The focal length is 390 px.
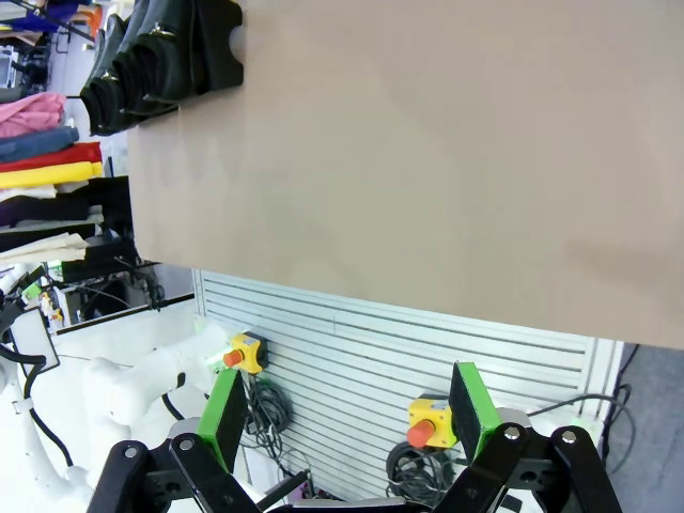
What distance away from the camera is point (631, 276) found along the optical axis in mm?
330

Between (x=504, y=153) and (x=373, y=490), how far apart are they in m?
0.79

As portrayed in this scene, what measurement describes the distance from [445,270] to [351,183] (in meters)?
0.17

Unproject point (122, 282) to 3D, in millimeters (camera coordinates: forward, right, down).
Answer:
(3223, -2035, 174)

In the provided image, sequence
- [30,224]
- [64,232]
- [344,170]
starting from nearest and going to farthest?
1. [344,170]
2. [30,224]
3. [64,232]

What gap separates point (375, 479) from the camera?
31.56 inches

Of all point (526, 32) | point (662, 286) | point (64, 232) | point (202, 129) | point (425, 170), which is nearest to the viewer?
point (662, 286)

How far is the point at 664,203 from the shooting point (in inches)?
11.56

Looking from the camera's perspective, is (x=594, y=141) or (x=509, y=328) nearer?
(x=594, y=141)

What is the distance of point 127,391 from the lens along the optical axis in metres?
0.73

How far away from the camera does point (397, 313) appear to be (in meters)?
0.68

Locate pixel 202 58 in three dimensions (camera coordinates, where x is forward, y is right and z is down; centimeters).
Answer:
(56.4, -23.4, -34.7)

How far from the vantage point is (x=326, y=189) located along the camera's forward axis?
1.812 feet

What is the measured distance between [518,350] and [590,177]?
1.018 feet

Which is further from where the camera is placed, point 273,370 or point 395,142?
point 273,370

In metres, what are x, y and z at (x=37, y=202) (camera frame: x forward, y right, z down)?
(1.420, -1.431, -0.290)

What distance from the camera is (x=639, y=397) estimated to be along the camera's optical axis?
991mm

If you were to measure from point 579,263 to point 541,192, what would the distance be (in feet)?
0.29

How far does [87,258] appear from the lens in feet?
8.12

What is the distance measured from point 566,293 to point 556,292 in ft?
0.04

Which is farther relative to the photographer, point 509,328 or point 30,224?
point 30,224

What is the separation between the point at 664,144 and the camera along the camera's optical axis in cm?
28.0

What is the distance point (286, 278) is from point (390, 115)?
0.31 m
